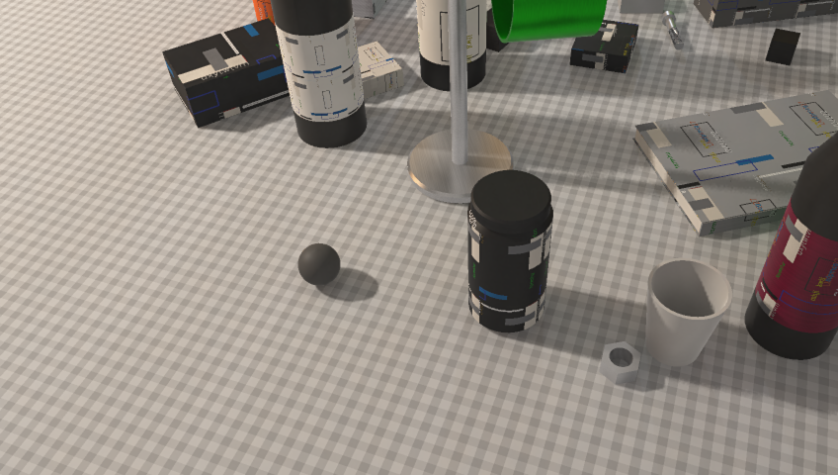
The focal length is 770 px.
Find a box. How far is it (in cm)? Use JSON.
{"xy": [606, 47], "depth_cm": 101.6}
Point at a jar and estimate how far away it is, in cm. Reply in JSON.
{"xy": [509, 249], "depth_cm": 64.3}
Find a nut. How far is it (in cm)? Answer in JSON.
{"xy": [618, 371], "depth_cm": 67.5}
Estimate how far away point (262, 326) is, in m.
0.753
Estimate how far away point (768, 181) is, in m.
0.829
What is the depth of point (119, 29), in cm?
117.0
